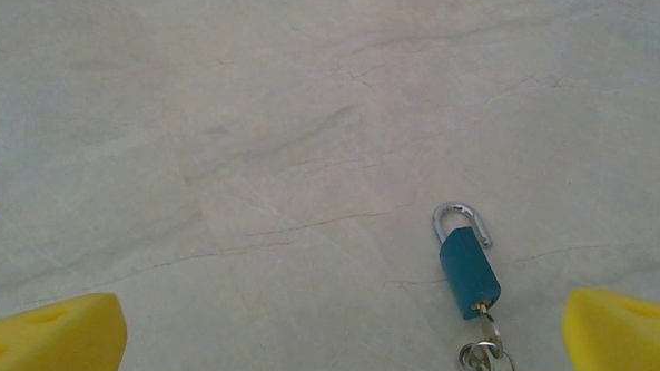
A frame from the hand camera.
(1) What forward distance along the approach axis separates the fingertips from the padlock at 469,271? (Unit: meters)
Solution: 0.050
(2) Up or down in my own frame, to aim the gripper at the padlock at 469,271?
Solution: down
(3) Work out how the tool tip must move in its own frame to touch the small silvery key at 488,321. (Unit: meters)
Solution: right by 0.050 / down by 0.044 / forward by 0.039
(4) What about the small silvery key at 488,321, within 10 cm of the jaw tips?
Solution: yes
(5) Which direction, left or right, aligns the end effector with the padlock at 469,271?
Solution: right
